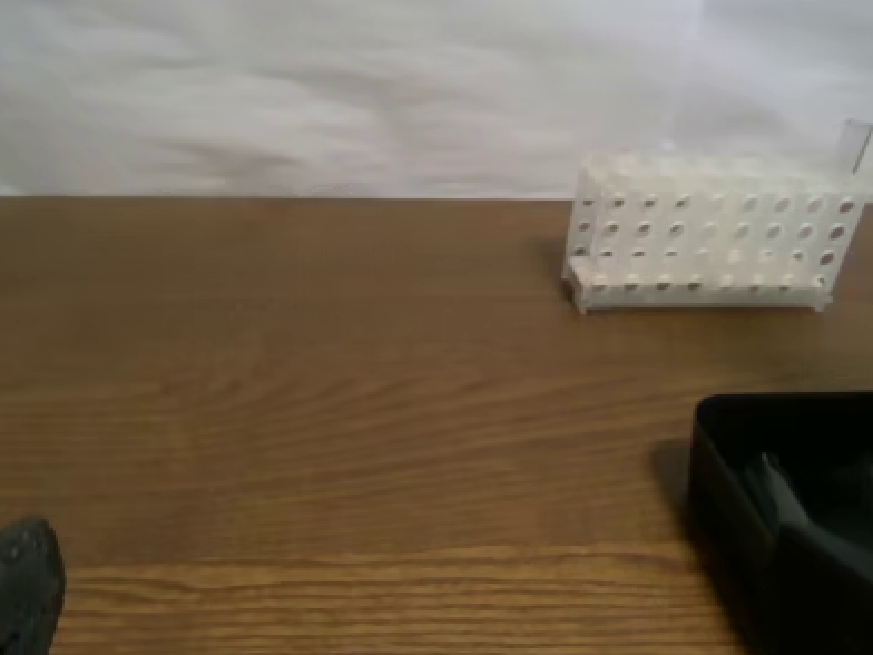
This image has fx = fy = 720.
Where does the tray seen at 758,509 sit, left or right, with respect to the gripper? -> Right.
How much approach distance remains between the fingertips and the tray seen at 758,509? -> Approx. 15.2 cm.
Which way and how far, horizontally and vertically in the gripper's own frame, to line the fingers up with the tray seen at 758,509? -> Right by 12.7 cm, down by 12.5 cm.
